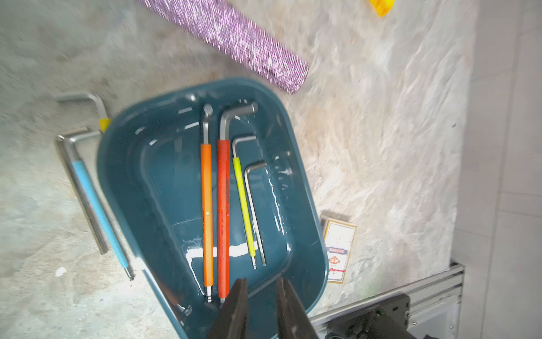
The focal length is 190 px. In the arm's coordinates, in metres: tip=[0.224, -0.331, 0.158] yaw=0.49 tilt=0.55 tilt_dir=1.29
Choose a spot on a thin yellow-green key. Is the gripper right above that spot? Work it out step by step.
Thin yellow-green key: at (244, 205)
Spot straight below the gripper: (220, 209)
Offset right in the image ~ 0.030 m
Offset up in the image ~ 0.001 m
Image right, in the arm's axes = (cos(yaw), sin(yaw)) = (cos(0.49), sin(0.49)) = (0.882, 0.471)
Image up, in the arm's axes = (-sin(yaw), cos(yaw)) = (-0.471, 0.882)
Move = offset right * image right + offset up * image up = 0.030 * (0.882, 0.471) + 0.001 * (-0.471, 0.882) = (0.026, 0.015) m
Target = tip + move = (0.224, -0.331) + (0.026, 0.015) = (0.250, -0.316) m
Length of the move = sqrt(0.026**2 + 0.015**2) = 0.030 m
Lined up (within 0.02 m)? 0.030 >= 0.02, so no
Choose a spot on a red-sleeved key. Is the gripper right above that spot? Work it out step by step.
Red-sleeved key: at (223, 217)
Spot straight below the gripper: (220, 209)
Offset right in the image ~ 0.003 m
Offset up in the image ~ -0.009 m
Image right, in the arm's axes = (cos(yaw), sin(yaw)) = (cos(0.49), sin(0.49)) = (0.882, 0.471)
Image up, in the arm's axes = (-sin(yaw), cos(yaw)) = (-0.471, 0.882)
Move = offset right * image right + offset up * image up = 0.003 * (0.882, 0.471) + (-0.009) * (-0.471, 0.882) = (0.007, -0.007) m
Target = tip + move = (0.224, -0.331) + (0.007, -0.007) = (0.231, -0.338) m
Length of the move = sqrt(0.007**2 + (-0.007)**2) = 0.010 m
Lined up (within 0.02 m)? 0.010 < 0.02, so yes
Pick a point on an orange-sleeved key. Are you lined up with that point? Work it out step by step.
Orange-sleeved key: at (206, 217)
Spot straight below the gripper: (220, 209)
Offset right in the image ~ -0.015 m
Offset up in the image ~ -0.007 m
Image right, in the arm's axes = (cos(yaw), sin(yaw)) = (cos(0.49), sin(0.49)) = (0.882, 0.471)
Image up, in the arm's axes = (-sin(yaw), cos(yaw)) = (-0.471, 0.882)
Move = offset right * image right + offset up * image up = -0.015 * (0.882, 0.471) + (-0.007) * (-0.471, 0.882) = (-0.010, -0.013) m
Target = tip + move = (0.224, -0.331) + (-0.010, -0.013) = (0.214, -0.344) m
Length of the move = sqrt((-0.010)**2 + (-0.013)**2) = 0.016 m
Lined up (within 0.02 m)? 0.016 < 0.02, so yes
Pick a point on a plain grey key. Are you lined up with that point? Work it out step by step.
Plain grey key: at (83, 193)
Spot straight below the gripper: (220, 209)
Offset right in the image ~ -0.127 m
Offset up in the image ~ 0.026 m
Image right, in the arm's axes = (cos(yaw), sin(yaw)) = (cos(0.49), sin(0.49)) = (0.882, 0.471)
Image up, in the arm's axes = (-sin(yaw), cos(yaw)) = (-0.471, 0.882)
Move = offset right * image right + offset up * image up = -0.127 * (0.882, 0.471) + 0.026 * (-0.471, 0.882) = (-0.124, -0.037) m
Target = tip + move = (0.224, -0.331) + (-0.124, -0.037) = (0.100, -0.368) m
Length of the move = sqrt((-0.124)**2 + (-0.037)**2) = 0.129 m
Lined up (within 0.02 m)? 0.129 >= 0.02, so no
